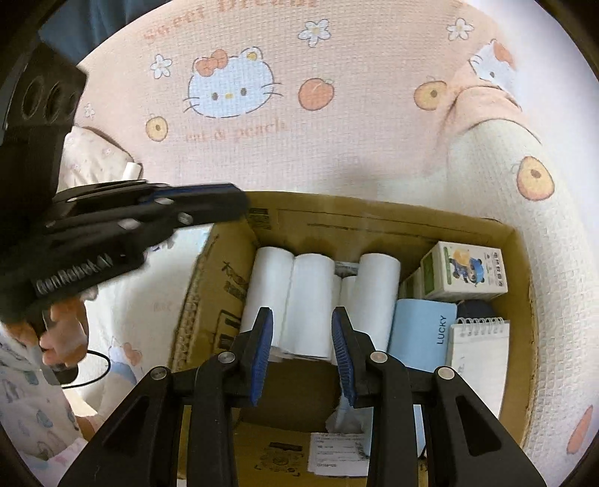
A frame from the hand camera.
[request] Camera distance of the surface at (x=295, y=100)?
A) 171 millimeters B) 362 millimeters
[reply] B) 362 millimeters
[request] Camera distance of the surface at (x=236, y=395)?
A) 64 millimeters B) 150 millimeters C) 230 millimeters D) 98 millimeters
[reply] A) 64 millimeters
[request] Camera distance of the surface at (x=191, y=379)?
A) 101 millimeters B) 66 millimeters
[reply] B) 66 millimeters
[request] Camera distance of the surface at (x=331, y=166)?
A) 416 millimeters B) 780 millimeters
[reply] A) 416 millimeters
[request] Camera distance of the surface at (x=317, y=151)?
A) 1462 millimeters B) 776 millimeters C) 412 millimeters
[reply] C) 412 millimeters
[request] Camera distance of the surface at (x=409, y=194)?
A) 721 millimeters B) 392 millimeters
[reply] B) 392 millimeters
